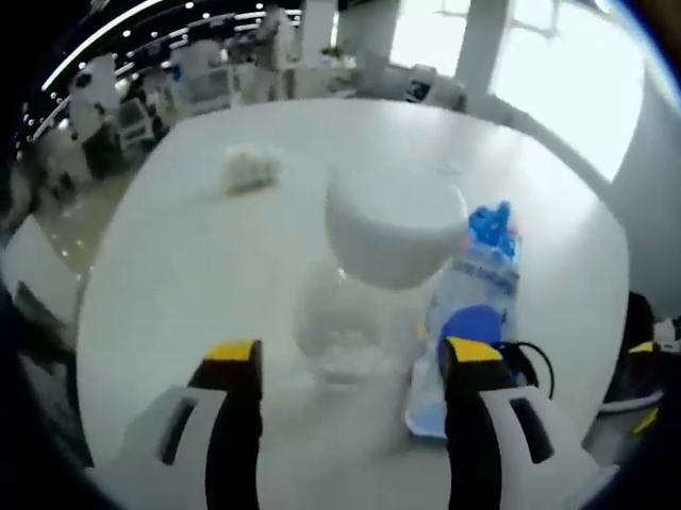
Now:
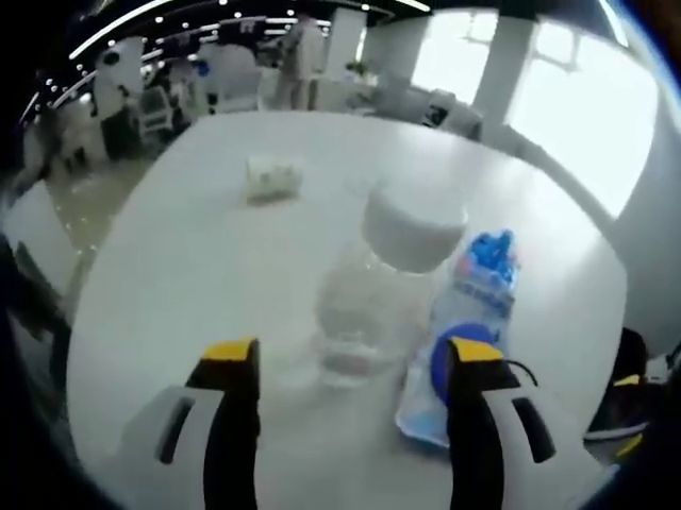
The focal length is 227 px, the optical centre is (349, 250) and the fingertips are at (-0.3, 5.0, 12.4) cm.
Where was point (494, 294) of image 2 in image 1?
[497, 272]
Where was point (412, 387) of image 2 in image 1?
[419, 381]
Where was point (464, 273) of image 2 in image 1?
[463, 252]
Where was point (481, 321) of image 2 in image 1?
[486, 301]
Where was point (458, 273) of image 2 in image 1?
[456, 252]
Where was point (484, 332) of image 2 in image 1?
[490, 312]
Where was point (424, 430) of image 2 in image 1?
[434, 427]
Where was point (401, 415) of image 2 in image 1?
[410, 413]
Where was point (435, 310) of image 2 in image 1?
[437, 295]
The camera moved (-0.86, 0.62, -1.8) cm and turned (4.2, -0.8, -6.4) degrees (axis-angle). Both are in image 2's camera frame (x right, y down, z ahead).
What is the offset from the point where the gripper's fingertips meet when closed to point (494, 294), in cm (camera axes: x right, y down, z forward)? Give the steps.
Match in image 1: (497, 272)
Lens distortion: too large to triangulate
Estimated depth ≈ 24.4 cm
Right of the camera ≈ 18.6 cm
Down from the camera ≈ 5.7 cm
From the fingertips = (right, down, depth) - fingertips = (18.6, 5.7, 24.4) - (-0.3, 5.0, 12.4) = (18.9, 0.7, 12.0) cm
Is that point where the fingertips would close? no
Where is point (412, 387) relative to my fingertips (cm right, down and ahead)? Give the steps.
Match in image 1: (419, 381)
Lens distortion: noticeable, but triangulation still works here
With the camera's turn undone = (419, 381) rotated by (-4.2, 0.8, 6.4) degrees = (409, 412)
Disparity in y = 412 - 387 = 25 px
Pixels from centre = 412 - 250 = 162 px
Depth = (focal length * move down - pixels from centre * move ahead) / disparity = (227 * 0.62 - 162 * (-1.8)) / 25 = (140.74 - (-291.6)) / 25 = 432.34 / 25 = 17.3 cm
Right of the camera ≈ 5.7 cm
Down from the camera ≈ 12.4 cm
From the fingertips = (right, down, depth) - fingertips = (5.7, 12.4, 17.3) - (-0.3, 5.0, 12.4) = (6.0, 7.4, 4.9) cm
Is that point where the fingertips would close? no
